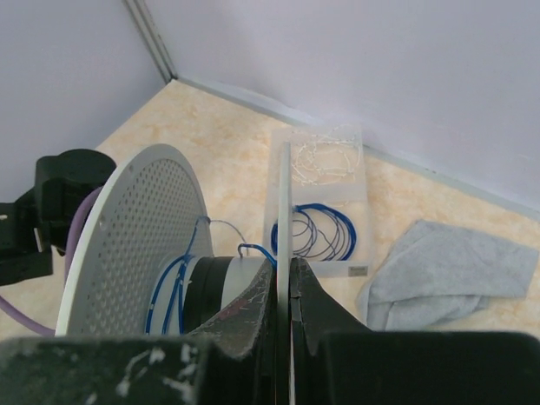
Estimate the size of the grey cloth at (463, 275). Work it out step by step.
True size ≈ 24.0 cm
Edge pixels: (375, 275), (532, 275)
Size in pixels = 532 - 375 = 157 px
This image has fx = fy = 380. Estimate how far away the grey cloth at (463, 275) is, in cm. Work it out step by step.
Depth = focal length · true size / size in pixels = 380 · 24.0 / 157 = 58.1 cm
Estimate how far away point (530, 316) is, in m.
0.54
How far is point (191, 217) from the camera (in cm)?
21.2
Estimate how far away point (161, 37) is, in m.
0.90
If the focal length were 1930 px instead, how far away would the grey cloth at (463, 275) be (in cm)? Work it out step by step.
Depth = focal length · true size / size in pixels = 1930 · 24.0 / 157 = 295.0 cm
